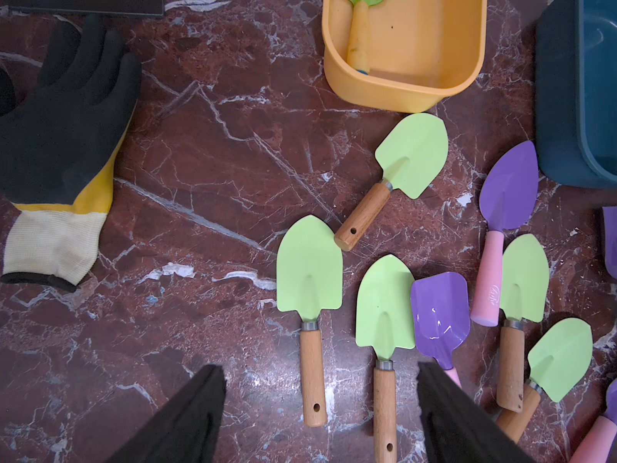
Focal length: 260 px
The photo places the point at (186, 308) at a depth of 27 cm.
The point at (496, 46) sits 33 cm from the camera.
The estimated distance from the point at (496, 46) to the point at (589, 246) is 27 cm.
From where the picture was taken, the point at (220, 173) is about 28 cm away.
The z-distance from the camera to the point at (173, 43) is 29 cm.
